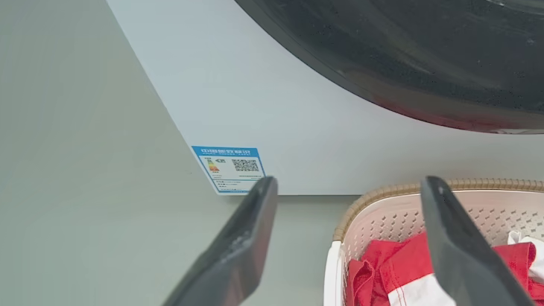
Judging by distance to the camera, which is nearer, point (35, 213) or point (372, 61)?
point (372, 61)

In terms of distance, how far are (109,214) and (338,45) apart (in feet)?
1.40

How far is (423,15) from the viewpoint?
9.35 inches

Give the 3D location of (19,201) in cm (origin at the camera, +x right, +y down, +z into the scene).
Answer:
(-34.6, 6.9, 56.7)

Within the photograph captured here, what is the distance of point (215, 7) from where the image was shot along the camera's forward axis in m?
0.28

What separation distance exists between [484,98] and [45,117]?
650mm

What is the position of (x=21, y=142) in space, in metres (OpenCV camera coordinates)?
(-0.374, -0.014, 0.626)

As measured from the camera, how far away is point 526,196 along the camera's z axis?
13.23 inches

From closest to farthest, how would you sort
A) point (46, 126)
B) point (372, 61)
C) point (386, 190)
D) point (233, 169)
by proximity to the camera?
1. point (372, 61)
2. point (386, 190)
3. point (233, 169)
4. point (46, 126)

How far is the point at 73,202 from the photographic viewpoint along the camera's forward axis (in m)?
0.56

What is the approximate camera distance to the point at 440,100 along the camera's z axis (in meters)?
0.27

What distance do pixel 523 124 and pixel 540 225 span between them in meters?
0.17

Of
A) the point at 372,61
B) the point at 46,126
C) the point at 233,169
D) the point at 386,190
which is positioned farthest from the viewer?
the point at 46,126

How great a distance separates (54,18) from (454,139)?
0.79 m

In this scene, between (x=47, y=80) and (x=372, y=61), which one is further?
(x=47, y=80)

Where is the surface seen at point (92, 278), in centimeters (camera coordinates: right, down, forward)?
(-22.2, 15.8, 49.5)

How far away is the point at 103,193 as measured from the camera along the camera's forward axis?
56.3cm

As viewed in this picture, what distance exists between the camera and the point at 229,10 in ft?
0.91

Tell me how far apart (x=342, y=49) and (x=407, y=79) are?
2.12 inches

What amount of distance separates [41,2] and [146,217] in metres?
0.57

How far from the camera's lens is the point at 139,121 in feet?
2.08

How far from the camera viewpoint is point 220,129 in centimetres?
39.2

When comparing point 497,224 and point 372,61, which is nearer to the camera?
point 372,61
